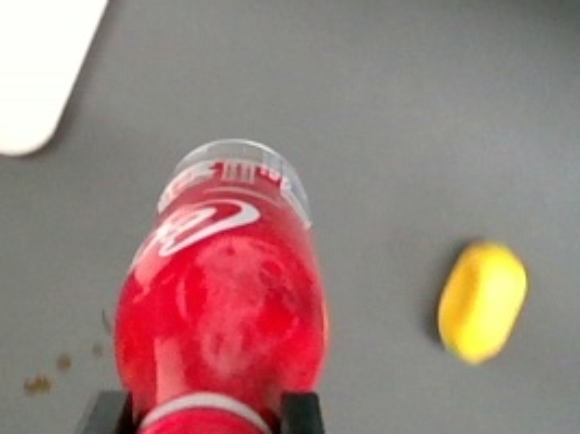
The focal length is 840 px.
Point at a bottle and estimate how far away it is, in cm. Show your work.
Pixel: (220, 296)
Endpoints: (118, 376), (318, 376)
Span in pixels = 318 − 118 = 200 px
Physical span ≈ 4.2 cm
Distance from the camera = focal length × physical span ÷ span in pixels = 840 × 4.2 ÷ 200 = 17.6 cm
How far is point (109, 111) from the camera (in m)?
0.594
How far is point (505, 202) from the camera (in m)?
0.598
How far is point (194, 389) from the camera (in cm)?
15.1
